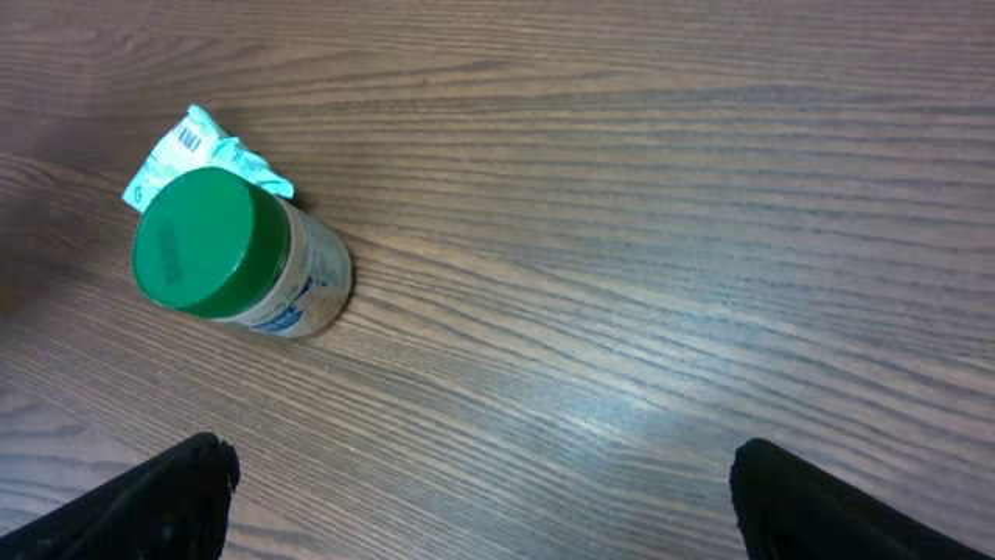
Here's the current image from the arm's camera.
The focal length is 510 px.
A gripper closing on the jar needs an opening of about 61 mm.
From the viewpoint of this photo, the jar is 210 mm away.
